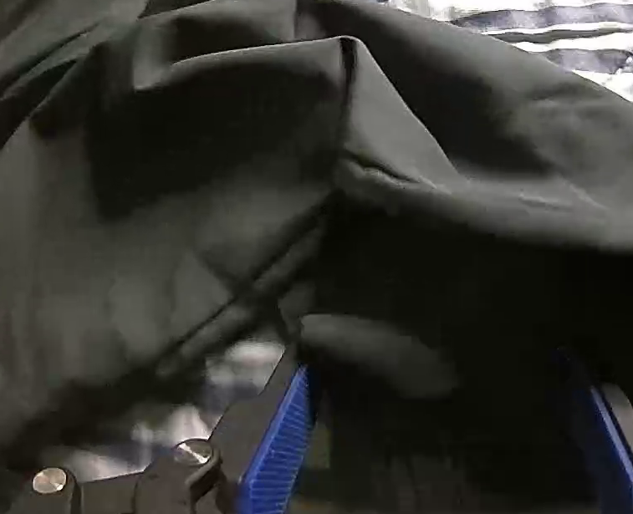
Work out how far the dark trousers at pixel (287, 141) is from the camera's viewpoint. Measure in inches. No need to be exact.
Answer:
approx. 5 inches
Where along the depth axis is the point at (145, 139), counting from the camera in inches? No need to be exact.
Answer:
approx. 6 inches
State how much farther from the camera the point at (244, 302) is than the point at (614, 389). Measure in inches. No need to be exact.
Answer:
approx. 2 inches
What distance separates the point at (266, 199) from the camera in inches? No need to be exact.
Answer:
approx. 5 inches
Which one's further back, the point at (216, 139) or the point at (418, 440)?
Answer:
the point at (216, 139)
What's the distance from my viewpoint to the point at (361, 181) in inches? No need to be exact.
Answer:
approx. 4 inches
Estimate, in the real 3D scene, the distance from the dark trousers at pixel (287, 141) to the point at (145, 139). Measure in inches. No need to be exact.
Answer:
approx. 2 inches
